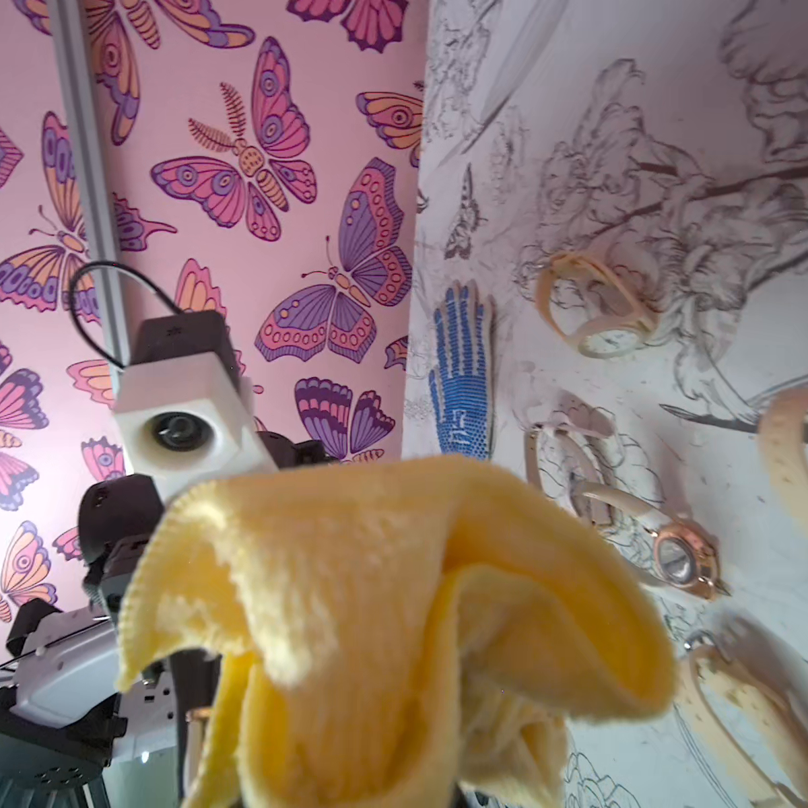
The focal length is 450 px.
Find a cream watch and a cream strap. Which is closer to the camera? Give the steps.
Cream watch: pixel (613, 334), depth: about 23.4 cm
Cream strap: pixel (703, 668), depth: about 19.7 cm
Depths: 19.7 < 23.4
Closer: cream strap
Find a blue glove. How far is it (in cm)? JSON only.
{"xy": [465, 315], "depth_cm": 42.9}
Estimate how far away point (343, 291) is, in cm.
66.0
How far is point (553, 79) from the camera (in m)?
0.298
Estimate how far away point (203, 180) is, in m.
0.578
